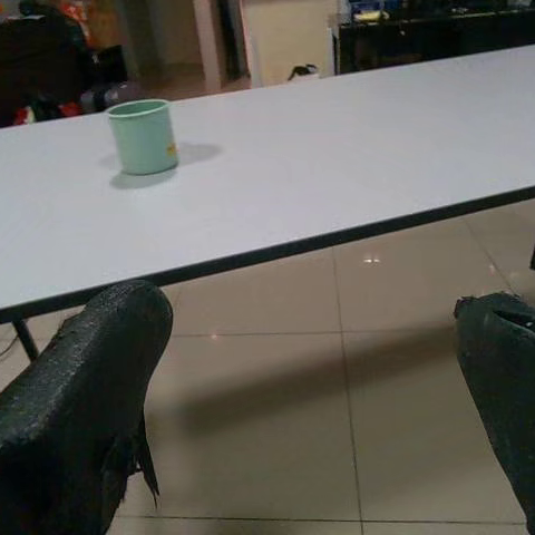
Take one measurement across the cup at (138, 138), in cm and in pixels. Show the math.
True size ≈ 6.4 cm
Edges: (116, 142), (173, 132)
Apparent size = sqrt((173 - 116)^2 + (142 - 132)^2) = 58 px
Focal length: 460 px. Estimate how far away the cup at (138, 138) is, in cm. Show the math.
Distance from the camera = focal length * true size / apparent size = 460 * 6.4 / 58 = 50.8 cm
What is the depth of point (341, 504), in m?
0.812
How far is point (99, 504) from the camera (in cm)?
6.1
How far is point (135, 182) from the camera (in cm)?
50.6
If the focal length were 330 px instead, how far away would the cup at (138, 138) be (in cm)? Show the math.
Distance from the camera = focal length * true size / apparent size = 330 * 6.4 / 58 = 36.4 cm
